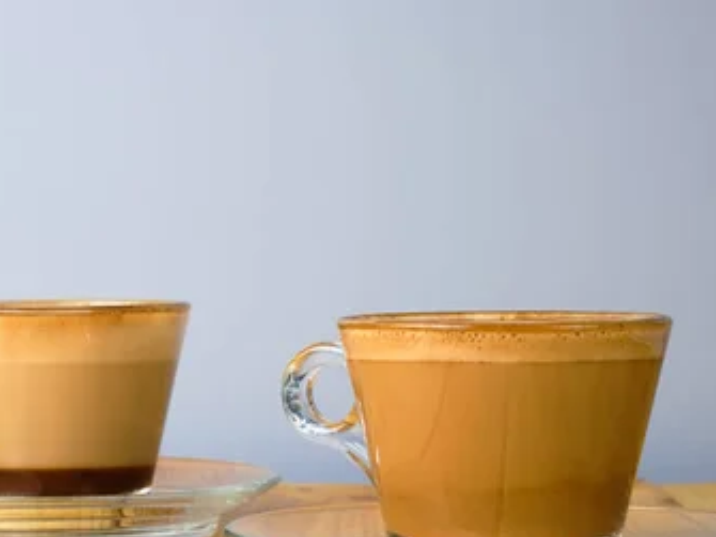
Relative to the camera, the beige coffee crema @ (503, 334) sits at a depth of 27.4 inches.
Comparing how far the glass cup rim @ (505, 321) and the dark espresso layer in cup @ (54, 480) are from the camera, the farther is the dark espresso layer in cup.
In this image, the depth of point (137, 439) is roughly 33.5 inches.
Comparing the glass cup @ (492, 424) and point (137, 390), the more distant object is point (137, 390).
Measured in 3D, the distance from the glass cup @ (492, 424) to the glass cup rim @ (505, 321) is 1.0 inches.
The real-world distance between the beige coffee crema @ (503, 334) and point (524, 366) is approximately 0.4 inches.
